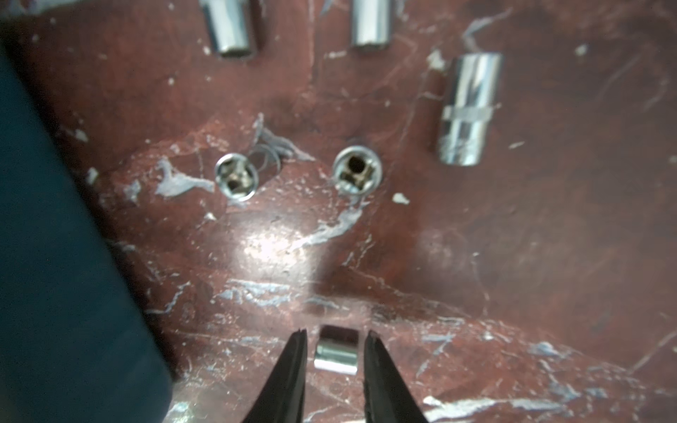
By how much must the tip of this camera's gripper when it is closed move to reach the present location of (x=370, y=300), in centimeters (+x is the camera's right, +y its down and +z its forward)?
(1.6, -1.4, 0.6)

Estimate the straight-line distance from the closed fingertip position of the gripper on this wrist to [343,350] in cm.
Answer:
1.5

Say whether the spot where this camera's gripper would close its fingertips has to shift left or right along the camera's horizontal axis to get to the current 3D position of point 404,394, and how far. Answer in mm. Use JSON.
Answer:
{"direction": "right", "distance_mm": 18}

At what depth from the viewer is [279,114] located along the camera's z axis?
80 millimetres

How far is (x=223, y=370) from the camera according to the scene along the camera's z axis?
0.13m

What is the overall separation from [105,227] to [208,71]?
0.08 m

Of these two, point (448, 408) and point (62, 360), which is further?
point (448, 408)

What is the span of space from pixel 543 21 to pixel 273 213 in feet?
0.32

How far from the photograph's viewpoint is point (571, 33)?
0.207 ft

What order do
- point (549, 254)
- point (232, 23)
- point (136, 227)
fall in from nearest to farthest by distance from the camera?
point (232, 23) → point (549, 254) → point (136, 227)

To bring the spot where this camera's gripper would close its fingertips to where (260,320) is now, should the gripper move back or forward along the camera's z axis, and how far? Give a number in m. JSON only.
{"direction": "forward", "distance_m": 0.019}

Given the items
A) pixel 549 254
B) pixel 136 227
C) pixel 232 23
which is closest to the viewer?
pixel 232 23

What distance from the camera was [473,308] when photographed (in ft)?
0.32

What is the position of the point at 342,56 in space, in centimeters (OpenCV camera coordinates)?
(0.3, -4.3, 7.2)

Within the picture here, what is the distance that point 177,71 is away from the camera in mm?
80

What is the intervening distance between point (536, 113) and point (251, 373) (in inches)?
6.40

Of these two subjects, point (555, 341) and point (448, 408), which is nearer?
point (555, 341)

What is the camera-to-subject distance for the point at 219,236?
3.96 inches

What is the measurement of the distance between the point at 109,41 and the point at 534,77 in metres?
0.13

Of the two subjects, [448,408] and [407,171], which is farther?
[448,408]

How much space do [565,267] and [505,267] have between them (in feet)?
0.07

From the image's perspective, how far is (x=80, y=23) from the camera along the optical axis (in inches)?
3.09

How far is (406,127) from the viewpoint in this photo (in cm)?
7.6

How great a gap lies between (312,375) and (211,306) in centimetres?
6.1

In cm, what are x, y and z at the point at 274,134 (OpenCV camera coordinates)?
(-2.0, -2.4, 8.3)

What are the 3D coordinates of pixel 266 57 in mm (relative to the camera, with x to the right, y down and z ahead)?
(-21, -44, 75)

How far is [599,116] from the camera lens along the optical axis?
68mm
